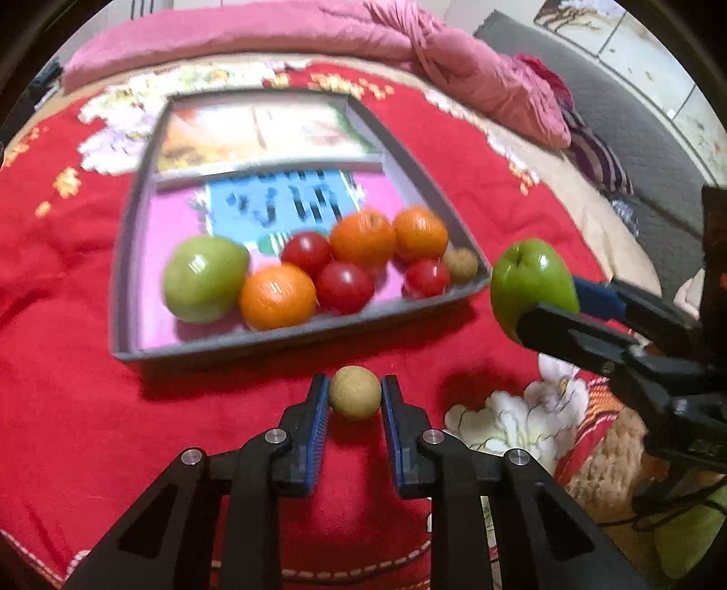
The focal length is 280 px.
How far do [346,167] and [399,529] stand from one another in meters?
0.274

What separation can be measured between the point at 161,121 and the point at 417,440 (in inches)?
12.50

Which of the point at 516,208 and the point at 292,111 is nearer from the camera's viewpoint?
the point at 292,111

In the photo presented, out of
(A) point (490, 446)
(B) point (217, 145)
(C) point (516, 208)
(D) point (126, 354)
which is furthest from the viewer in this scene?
(C) point (516, 208)

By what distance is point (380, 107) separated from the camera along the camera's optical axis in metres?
0.316

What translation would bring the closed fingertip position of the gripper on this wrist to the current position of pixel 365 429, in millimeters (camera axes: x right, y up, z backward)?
(5, -29, -11)

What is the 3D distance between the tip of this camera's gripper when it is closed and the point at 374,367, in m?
0.030

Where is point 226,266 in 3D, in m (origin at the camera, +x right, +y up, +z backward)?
(-0.062, 0.021, -0.120)

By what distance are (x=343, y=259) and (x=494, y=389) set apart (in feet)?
0.443

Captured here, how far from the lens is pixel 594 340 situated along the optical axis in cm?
7.3

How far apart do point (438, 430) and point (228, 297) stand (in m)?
0.106

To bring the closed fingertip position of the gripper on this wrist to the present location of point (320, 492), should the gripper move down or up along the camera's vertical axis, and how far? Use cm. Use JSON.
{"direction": "down", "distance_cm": 5.7}

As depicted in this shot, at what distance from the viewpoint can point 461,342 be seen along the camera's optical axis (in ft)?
0.607

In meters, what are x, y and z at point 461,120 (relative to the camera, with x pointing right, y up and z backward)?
(0.179, 0.329, -0.377)

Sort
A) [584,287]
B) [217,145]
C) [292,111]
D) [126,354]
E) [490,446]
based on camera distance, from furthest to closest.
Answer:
[292,111], [217,145], [490,446], [584,287], [126,354]

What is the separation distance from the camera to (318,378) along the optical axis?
115 mm

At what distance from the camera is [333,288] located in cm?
14.3

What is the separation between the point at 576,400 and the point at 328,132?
1.173 feet

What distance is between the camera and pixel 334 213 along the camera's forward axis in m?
0.201

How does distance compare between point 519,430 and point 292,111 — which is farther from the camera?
point 292,111

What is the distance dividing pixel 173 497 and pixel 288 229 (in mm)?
167

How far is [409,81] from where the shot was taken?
0.488 meters

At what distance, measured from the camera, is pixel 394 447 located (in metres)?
0.079

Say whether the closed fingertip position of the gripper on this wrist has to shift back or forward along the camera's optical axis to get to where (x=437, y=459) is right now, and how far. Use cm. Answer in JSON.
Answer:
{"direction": "back", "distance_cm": 6.0}

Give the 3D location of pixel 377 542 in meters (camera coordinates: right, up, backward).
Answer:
(0.011, -0.125, -0.113)

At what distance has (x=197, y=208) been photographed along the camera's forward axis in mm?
167

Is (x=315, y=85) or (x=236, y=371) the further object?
(x=315, y=85)
